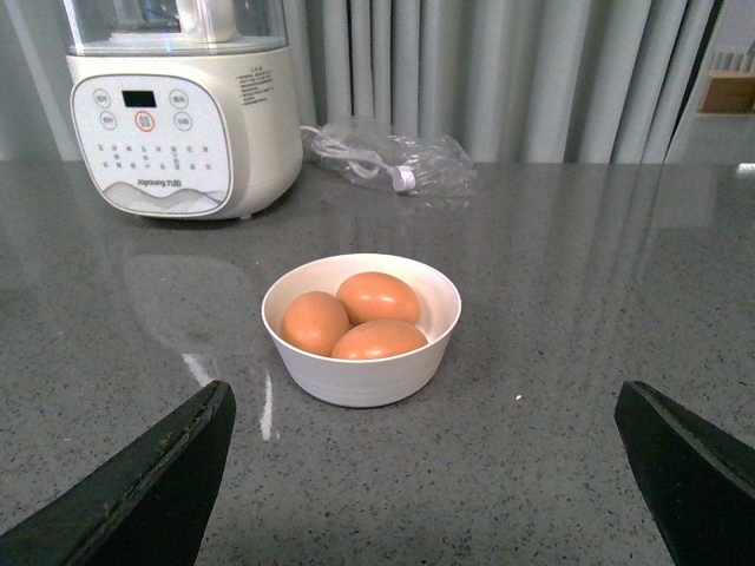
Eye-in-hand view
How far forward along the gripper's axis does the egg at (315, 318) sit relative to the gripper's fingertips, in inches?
About 5.9in
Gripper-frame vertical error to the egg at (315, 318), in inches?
Down by 3.2in
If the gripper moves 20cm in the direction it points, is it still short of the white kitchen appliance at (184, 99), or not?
Yes
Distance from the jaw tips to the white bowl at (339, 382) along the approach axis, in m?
About 0.110m
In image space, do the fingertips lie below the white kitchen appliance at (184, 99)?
Yes
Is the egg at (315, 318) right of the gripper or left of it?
Left
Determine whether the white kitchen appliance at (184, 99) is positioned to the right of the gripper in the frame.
No
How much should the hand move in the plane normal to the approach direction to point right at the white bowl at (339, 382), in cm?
Left by 2.9cm, down by 9.4cm
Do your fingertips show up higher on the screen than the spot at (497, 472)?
Yes
